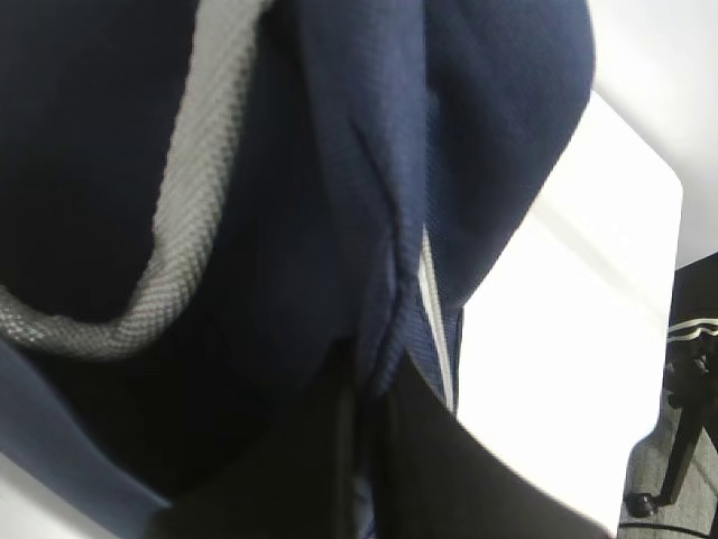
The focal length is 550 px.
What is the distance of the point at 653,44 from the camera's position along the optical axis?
0.58m

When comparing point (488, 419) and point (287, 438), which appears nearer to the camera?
point (287, 438)

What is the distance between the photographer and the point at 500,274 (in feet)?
1.39

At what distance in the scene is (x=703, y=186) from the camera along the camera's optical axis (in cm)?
66.8

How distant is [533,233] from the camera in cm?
45.6

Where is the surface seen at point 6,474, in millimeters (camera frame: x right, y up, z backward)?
(-155, -98, -244)

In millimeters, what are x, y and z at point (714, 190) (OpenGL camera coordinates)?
(424, 72, -665)

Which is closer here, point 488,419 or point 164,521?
point 164,521

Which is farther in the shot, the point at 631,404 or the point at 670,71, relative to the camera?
the point at 670,71

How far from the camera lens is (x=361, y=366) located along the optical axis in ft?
0.34

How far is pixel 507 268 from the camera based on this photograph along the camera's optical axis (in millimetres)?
428

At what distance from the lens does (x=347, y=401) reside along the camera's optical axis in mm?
90

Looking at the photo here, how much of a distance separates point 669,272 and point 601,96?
9.03 inches

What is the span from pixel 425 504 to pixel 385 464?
25mm

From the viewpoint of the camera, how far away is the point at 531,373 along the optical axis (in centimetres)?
40.1

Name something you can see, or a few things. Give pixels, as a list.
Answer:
- grey strap (185, 213)

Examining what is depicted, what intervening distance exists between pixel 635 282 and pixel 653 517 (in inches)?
38.64

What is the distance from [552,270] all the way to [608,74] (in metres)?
0.30
